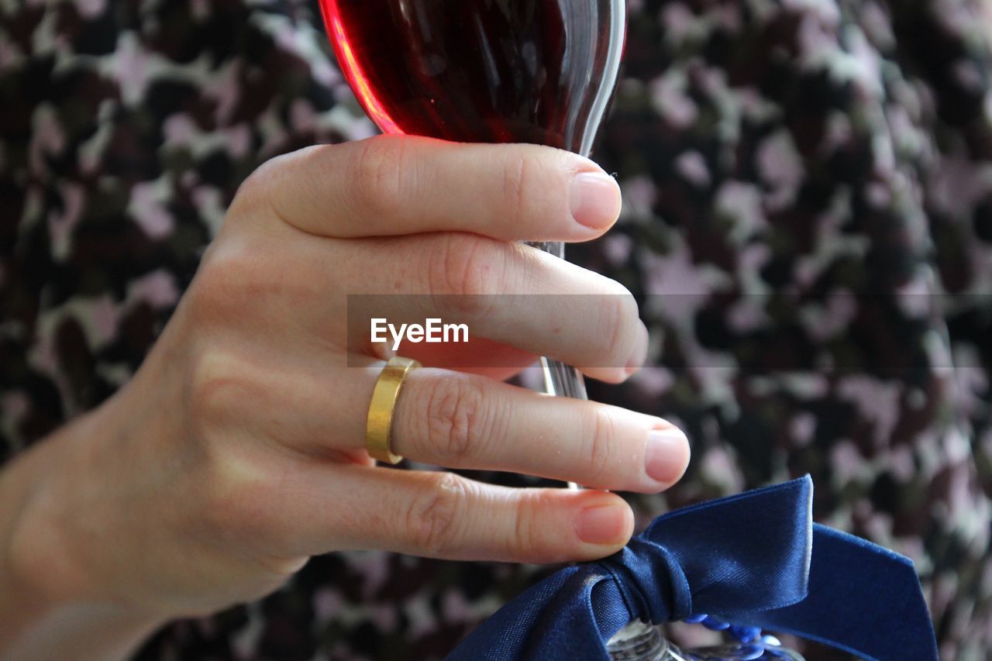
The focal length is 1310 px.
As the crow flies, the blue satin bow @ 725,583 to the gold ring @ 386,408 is 7.2 cm.
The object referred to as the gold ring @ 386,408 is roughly 2.0 cm long.
